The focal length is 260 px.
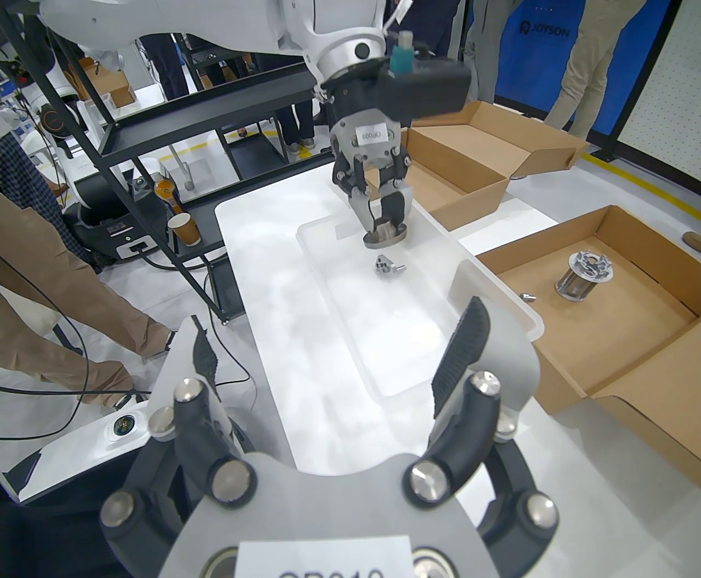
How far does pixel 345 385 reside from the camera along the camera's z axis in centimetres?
34.5

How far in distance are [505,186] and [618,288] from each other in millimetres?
252

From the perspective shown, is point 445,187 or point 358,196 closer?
point 358,196

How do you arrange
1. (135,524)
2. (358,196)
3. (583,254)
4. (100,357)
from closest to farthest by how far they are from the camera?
(135,524) < (358,196) < (583,254) < (100,357)

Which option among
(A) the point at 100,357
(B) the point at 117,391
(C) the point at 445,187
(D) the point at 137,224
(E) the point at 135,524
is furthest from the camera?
(D) the point at 137,224

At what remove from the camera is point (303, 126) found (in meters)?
2.06

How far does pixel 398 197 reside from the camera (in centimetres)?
31.6

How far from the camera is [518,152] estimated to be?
59.1 cm

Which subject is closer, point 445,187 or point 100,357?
point 445,187

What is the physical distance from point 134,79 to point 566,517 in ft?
12.63

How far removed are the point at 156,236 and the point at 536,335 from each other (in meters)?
0.97

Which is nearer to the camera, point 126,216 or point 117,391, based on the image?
point 117,391

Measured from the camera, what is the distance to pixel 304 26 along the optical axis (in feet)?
0.78

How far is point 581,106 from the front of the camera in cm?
136.5

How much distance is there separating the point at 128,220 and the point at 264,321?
4.756 ft

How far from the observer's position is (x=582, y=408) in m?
0.30

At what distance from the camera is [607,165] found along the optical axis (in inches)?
62.85

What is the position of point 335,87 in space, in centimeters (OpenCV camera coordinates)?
(-1.1, -19.9, 25.8)

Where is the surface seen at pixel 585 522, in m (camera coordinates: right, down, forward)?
(0.236, 0.234, 0.232)

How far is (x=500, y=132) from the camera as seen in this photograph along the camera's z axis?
0.65 meters

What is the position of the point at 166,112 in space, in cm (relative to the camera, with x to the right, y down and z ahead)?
(-58.1, -55.5, 80.5)

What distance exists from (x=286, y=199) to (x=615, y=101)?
211.5 centimetres

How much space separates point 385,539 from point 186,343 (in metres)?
0.09
